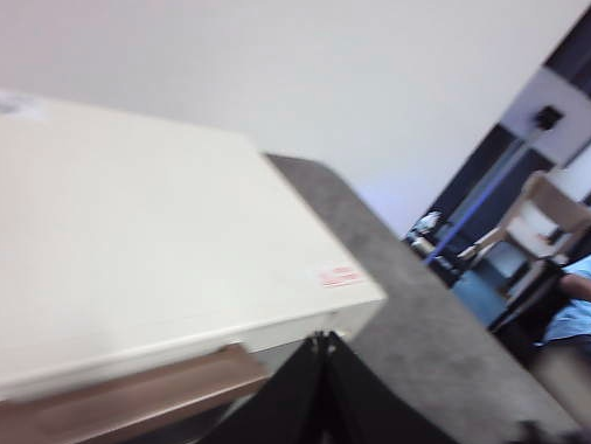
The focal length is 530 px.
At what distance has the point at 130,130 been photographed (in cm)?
37.4

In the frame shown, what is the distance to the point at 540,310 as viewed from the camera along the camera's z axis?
1.96 meters

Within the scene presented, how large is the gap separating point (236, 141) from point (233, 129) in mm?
476

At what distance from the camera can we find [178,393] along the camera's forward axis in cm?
23.9

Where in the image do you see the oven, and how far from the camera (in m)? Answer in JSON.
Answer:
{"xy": [117, 264], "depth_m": 0.262}

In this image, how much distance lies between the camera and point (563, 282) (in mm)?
1906

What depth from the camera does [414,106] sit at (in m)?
1.20

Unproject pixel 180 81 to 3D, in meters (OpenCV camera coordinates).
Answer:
(-0.166, -0.204, 0.790)

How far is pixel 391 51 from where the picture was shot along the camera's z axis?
1.02m

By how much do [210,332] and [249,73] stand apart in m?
0.66

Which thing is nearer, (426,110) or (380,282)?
(380,282)

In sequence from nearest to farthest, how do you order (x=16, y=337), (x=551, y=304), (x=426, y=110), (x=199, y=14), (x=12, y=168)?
(x=16, y=337) → (x=12, y=168) → (x=199, y=14) → (x=426, y=110) → (x=551, y=304)

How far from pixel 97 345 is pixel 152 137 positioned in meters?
0.20

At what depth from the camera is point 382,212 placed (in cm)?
149.9

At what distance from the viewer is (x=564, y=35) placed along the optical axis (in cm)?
137.7

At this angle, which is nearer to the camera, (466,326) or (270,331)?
(270,331)

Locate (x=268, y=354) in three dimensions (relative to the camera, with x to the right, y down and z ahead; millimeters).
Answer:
(-17, 83, 328)

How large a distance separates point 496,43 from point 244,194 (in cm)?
103.6
